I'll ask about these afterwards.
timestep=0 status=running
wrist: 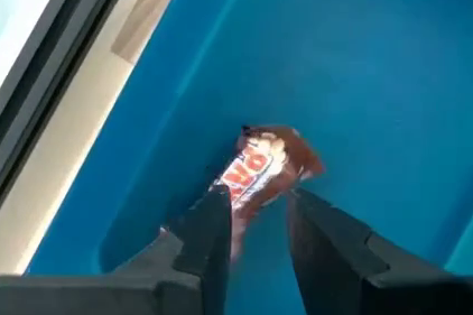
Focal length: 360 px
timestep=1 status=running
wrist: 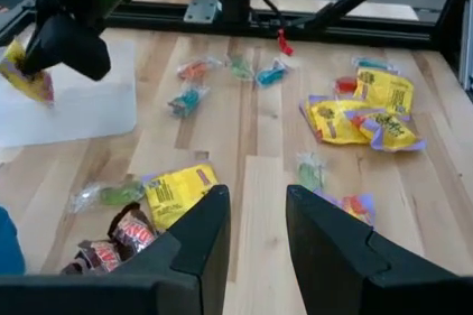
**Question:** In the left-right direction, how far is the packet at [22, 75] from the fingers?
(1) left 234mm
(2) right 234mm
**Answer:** (1)

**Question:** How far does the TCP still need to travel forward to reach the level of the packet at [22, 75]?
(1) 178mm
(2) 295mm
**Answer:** (2)

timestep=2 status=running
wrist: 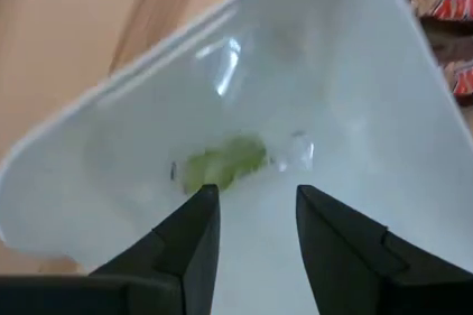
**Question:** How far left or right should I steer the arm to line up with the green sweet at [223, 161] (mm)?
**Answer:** Left 12mm.

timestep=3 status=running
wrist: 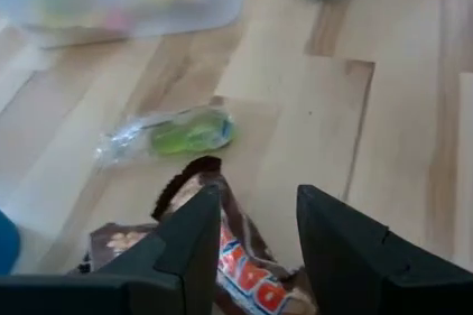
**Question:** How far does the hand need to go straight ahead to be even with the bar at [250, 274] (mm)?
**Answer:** 6mm.

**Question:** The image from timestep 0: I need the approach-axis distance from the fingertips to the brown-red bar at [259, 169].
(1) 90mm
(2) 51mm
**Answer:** (2)

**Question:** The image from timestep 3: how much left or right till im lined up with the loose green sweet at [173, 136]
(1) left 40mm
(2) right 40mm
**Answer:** (1)

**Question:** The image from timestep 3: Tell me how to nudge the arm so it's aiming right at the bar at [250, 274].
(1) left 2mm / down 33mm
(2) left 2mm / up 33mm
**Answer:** (1)

